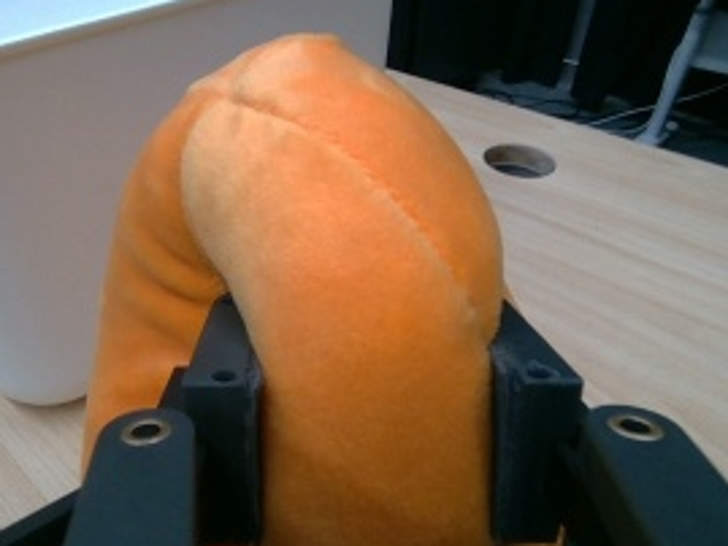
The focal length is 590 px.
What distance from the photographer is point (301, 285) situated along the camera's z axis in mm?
75

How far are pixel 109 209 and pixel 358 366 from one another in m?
0.141

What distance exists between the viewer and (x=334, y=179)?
7.6cm

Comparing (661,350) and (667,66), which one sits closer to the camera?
(661,350)

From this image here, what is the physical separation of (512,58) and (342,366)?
2.312m

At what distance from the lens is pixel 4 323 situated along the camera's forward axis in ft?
0.609

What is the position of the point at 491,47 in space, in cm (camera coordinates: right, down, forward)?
(43.5, -78.2, 210.8)

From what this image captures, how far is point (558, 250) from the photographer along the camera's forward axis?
1.124 feet

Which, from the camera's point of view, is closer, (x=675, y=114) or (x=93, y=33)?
(x=93, y=33)

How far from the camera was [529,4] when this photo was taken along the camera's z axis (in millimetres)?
2059

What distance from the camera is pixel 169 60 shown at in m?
0.175

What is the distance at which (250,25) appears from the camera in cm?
19.4

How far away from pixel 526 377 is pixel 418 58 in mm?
1748

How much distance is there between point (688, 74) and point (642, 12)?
0.767ft

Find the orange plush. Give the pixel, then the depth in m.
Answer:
(345, 236), 0.075 m

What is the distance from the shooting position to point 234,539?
2.93 inches

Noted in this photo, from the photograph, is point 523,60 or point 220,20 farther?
point 523,60

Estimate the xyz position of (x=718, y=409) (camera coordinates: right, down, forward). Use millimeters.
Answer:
(149, 58, 260)
